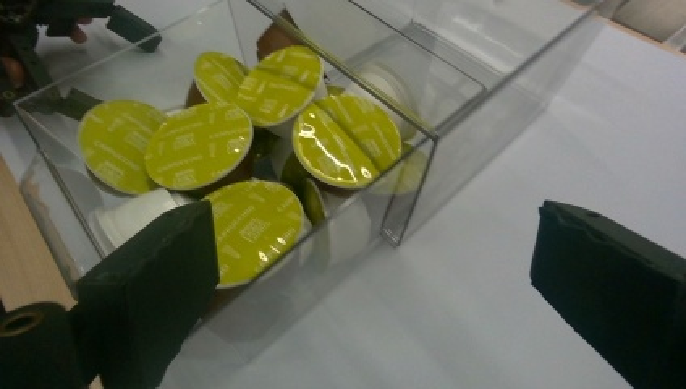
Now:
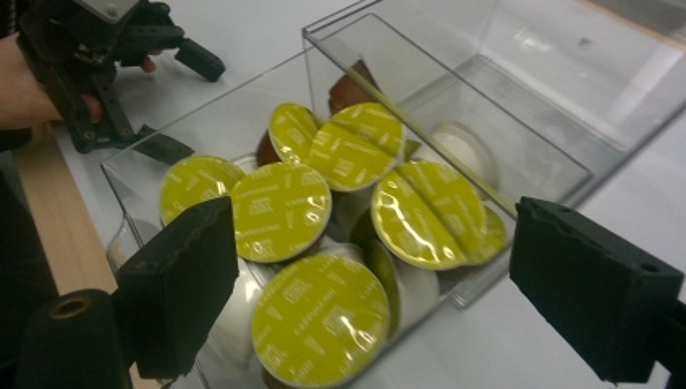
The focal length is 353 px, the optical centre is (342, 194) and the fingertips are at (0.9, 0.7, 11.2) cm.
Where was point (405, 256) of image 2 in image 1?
[323, 177]
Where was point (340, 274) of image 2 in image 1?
[260, 194]
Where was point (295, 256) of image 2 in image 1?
[217, 182]
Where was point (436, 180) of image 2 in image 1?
[354, 111]
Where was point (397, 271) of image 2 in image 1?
[324, 202]
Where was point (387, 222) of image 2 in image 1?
[307, 149]
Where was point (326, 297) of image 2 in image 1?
[244, 212]
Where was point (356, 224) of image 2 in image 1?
[286, 164]
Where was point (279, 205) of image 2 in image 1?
[202, 138]
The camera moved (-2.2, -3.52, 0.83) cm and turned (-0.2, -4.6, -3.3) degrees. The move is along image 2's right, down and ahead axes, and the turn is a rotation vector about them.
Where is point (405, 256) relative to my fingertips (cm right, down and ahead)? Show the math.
Same point in image 1: (323, 177)
Lens distortion: small
Without the rotation = (323, 177) rotated by (0.2, 4.6, 3.3) degrees = (352, 176)
Parallax in y = 176 - 256 = -80 px
Pixels from centre = 176 - 194 = -18 px
Depth = (focal length · move down - pixels from centre · move ahead) / parallax = (353 · (-3.52) - (-18) · 0.83) / (-80) = (-1242.56 - (-14.94)) / (-80) = -1227.62 / (-80) = 15.3 cm
Right of the camera = (x - centre x) · depth / focal length = (405 - 342) · 15.3 / 353 = 2.7 cm
Down from the camera = (y - centre y) · depth / focal length = (256 - 194) · 15.3 / 353 = 2.7 cm
Offset = (right, down, depth) - fingertips = (2.7, 2.7, 15.3) - (0.9, 0.7, 11.2) = (1.8, 2.0, 4.1) cm
Would closing now pinch that exact spot? no
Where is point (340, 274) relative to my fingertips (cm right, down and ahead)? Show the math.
Same point in image 1: (260, 194)
Lens distortion: small
Without the rotation = (260, 194) rotated by (0.2, 4.6, 3.3) degrees = (290, 189)
Parallax in y = 189 - 274 = -85 px
Pixels from centre = 189 - 194 = -5 px
Depth = (focal length · move down - pixels from centre · move ahead) / parallax = (353 · (-3.52) - (-5) · 0.83) / (-85) = (-1242.56 - (-4.15)) / (-85) = -1238.41 / (-85) = 14.6 cm
Right of the camera = (x - centre x) · depth / focal length = (340 - 342) · 14.6 / 353 = -0.1 cm
Down from the camera = (y - centre y) · depth / focal length = (274 - 194) · 14.6 / 353 = 3.3 cm
Offset = (right, down, depth) - fingertips = (-0.1, 3.3, 14.6) - (0.9, 0.7, 11.2) = (-1.0, 2.6, 3.4) cm
Would closing now pinch that exact spot? no
